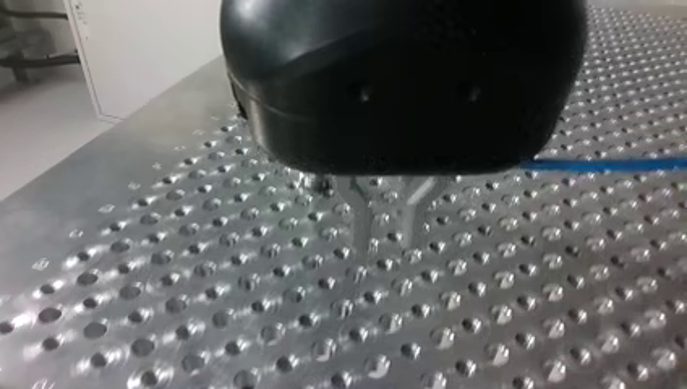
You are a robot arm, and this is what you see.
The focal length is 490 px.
Check whether the distance from the camera to the spot at (120,180) is below 11 centimeters.
(1) Yes
(2) No
-> (2)
Check whether the distance from the camera to the spot at (590,295) is below 38 centimeters.
(1) No
(2) Yes
-> (2)
Check whether the distance from the camera to the spot at (174,31) is below 340 centimeters.
(1) Yes
(2) No
-> (1)
Check whether the distance from the camera to the spot at (379,347) is below 11 centimeters.
(1) Yes
(2) No
-> (2)
Check whether the distance from the camera to the spot at (332,323) is below 40 centimeters.
(1) No
(2) Yes
-> (2)
Check whether the distance from the camera to the spot at (653,226) is below 34 centimeters.
(1) No
(2) Yes
-> (2)
Give the depth of the spot at (67,347) relative to the camera.
(1) 8.1 centimeters
(2) 80.9 centimeters
(3) 17.4 centimeters
(4) 37.5 centimeters
-> (3)
From the spot at (653,226), how far is the spot at (67,347)?
(1) 57.1 centimeters
(2) 12.6 centimeters
(3) 121.7 centimeters
(4) 26.8 centimeters
-> (4)
